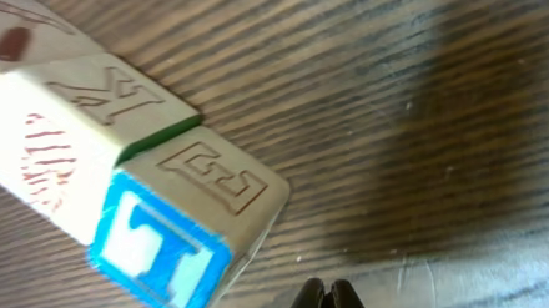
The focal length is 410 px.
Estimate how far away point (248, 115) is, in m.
0.102
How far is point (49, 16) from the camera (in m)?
0.107
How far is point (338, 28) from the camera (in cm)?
8.7
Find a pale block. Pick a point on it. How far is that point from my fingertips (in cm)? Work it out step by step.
Where the fingertips would meet: pixel (324, 301), depth: about 9.5 cm
Pale block: pixel (195, 202), depth: about 8.5 cm
Forward = object depth - fingertip depth = 8.5 - 9.5 = -1.0 cm
Right of the fingertips: about -2.7 cm
Down from the fingertips: about -2.4 cm
Total distance = sqrt(forward^2 + right^2 + down^2) = sqrt((-1.0)^2 + (-2.7)^2 + (-2.4)^2) = 3.7 cm
